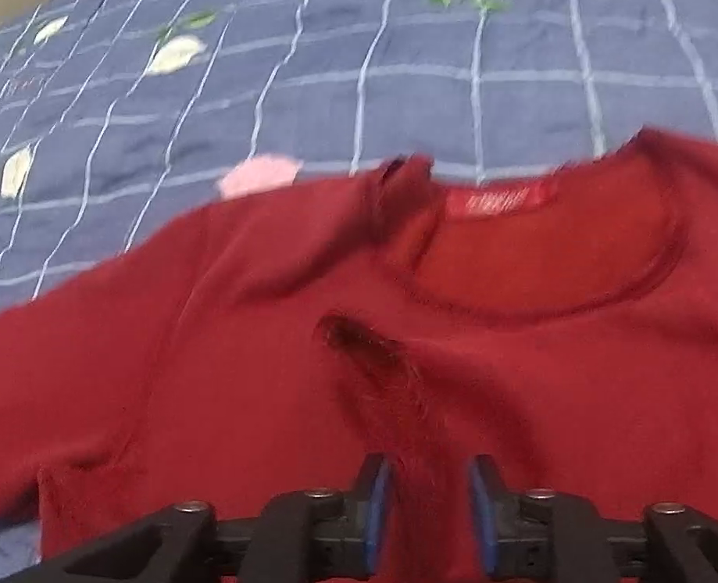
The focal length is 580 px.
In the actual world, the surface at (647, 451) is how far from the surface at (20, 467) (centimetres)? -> Approx. 28.4 centimetres.
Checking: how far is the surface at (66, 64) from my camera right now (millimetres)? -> Approx. 504 millimetres.
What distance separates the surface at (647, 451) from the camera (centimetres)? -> Approx. 18.9 centimetres.
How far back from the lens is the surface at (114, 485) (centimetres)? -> Approx. 23.2 centimetres.
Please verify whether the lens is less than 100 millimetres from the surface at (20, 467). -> No.
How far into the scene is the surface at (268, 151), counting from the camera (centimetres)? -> Approx. 34.6 centimetres.
